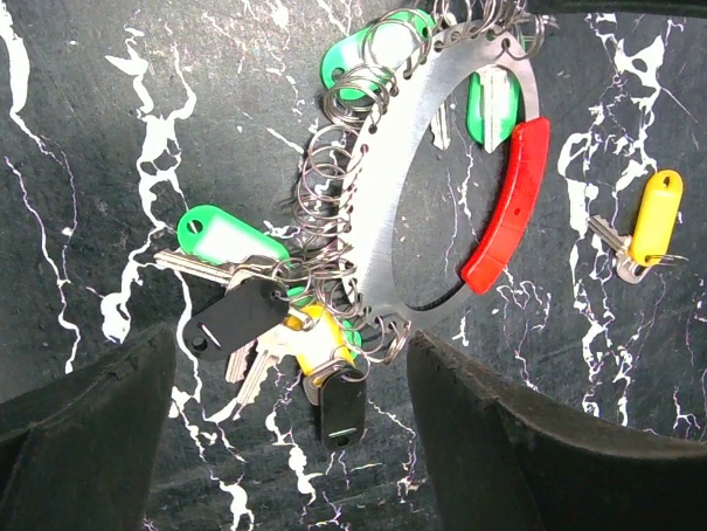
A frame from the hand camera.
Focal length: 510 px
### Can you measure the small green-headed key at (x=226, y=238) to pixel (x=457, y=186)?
around 105 mm

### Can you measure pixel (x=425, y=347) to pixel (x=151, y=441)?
around 73 mm

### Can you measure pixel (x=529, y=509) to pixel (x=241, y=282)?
around 146 mm

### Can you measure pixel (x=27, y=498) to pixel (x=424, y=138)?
around 192 mm

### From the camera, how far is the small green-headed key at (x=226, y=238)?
around 194 mm

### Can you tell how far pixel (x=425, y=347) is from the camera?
around 131 mm

